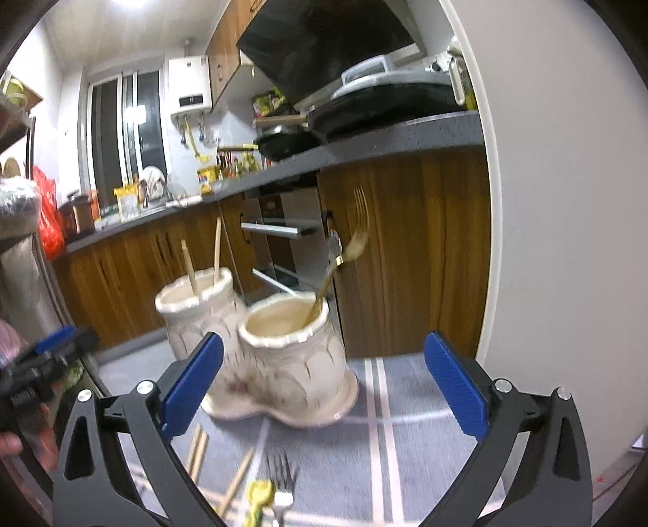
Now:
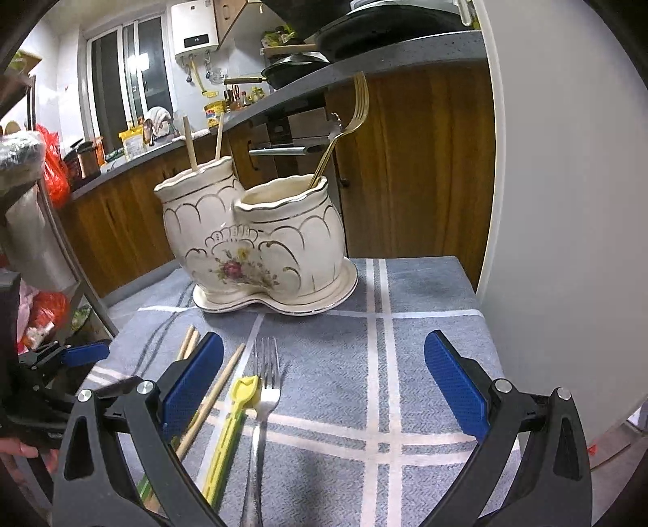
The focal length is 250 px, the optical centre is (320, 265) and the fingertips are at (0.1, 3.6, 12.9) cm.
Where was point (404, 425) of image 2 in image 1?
[406, 517]
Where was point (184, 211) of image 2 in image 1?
[190, 335]
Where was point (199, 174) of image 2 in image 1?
[203, 302]
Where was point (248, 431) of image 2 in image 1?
[267, 525]
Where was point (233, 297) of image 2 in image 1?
[240, 405]
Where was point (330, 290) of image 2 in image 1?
[333, 402]
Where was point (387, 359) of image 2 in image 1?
[388, 462]
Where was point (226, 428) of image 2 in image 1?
[246, 524]
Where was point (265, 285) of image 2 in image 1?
[272, 401]
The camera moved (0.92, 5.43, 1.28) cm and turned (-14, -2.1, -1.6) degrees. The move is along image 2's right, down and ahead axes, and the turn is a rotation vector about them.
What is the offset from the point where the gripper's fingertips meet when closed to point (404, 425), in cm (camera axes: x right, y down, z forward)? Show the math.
Same point in image 1: (406, 517)
Lens distortion: too large to triangulate
Estimated depth ≈ 13.3 cm
Right of the camera ≈ 5.5 cm
Down from the camera ≈ 10.5 cm
Offset = (right, down, depth) - fingertips = (5.5, 10.5, 13.3) - (0.1, 3.6, 12.9) = (5.4, 6.9, 0.4) cm
Between the fingers? no
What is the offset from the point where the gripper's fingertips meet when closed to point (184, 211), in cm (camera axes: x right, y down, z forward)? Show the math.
Same point in image 1: (190, 335)
Lens distortion: too large to triangulate
Estimated depth ≈ 18.5 cm
Right of the camera ≈ -11.5 cm
Down from the camera ≈ -4.6 cm
Offset = (right, down, depth) - fingertips = (-11.5, -4.6, 18.5) - (0.1, 3.6, 12.9) = (-11.6, -8.2, 5.6) cm
Between the fingers? no
